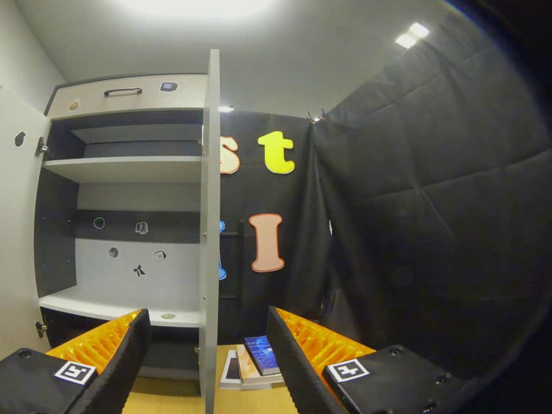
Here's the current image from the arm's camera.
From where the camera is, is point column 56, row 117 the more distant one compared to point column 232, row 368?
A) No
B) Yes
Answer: A)
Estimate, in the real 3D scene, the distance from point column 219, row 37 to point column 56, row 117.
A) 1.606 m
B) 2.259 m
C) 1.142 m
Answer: A)
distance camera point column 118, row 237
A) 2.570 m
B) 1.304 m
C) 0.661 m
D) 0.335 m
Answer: C)
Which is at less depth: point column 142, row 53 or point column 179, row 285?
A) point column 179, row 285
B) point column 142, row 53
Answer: A)
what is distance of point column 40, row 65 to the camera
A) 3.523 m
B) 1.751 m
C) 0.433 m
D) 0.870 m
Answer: D)
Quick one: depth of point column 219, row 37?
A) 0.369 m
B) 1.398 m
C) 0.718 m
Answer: B)
